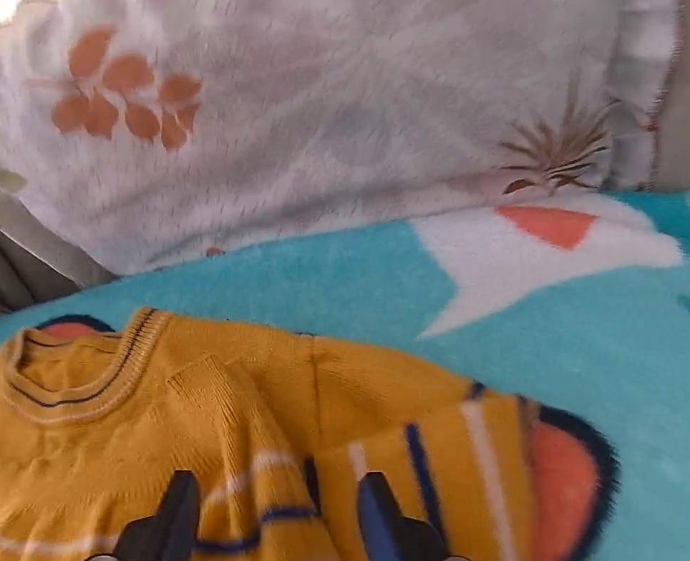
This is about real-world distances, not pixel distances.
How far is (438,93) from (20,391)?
291 millimetres

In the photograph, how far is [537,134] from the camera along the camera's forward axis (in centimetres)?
21.9

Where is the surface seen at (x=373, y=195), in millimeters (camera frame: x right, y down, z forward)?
(16, -48, 244)

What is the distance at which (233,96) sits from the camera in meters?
0.193

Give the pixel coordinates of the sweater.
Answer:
(113, 447)

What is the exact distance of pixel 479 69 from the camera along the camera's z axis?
0.188 metres

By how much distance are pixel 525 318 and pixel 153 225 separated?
214mm

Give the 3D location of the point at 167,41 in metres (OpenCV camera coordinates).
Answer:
(-0.074, -0.114, 0.169)

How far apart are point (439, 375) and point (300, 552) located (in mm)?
81

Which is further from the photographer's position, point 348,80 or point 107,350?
point 107,350

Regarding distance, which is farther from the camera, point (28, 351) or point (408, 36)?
point (28, 351)

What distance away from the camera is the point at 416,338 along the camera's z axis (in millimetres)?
202

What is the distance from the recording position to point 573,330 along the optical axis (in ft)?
0.592

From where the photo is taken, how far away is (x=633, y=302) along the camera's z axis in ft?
0.600

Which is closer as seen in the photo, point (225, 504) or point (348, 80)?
point (225, 504)

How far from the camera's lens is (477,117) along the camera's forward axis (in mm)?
209

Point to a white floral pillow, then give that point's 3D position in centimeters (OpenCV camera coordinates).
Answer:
[285,75], at (-2.4, -9.6, 18.7)

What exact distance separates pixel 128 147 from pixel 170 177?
30 millimetres

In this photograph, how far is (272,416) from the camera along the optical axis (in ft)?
0.508
